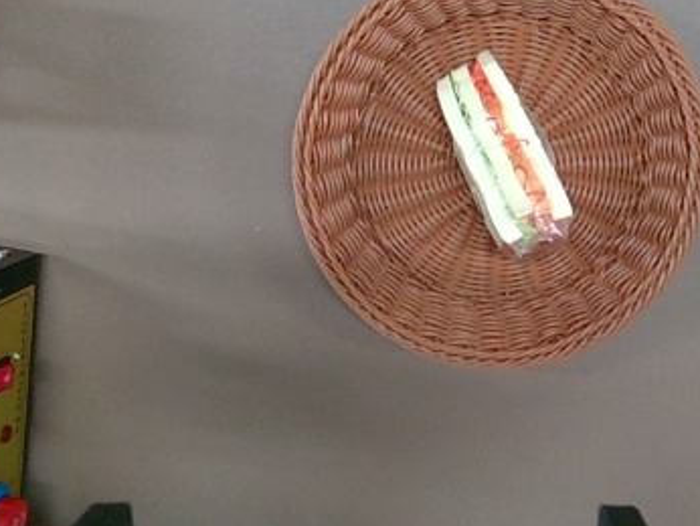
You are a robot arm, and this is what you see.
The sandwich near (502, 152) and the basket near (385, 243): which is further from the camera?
The basket.
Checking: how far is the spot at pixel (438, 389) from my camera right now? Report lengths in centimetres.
64.4 cm.
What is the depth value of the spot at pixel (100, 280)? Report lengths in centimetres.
65.9 cm.
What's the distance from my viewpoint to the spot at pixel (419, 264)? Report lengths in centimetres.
61.2 cm.
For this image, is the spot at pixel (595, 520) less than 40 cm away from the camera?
No.
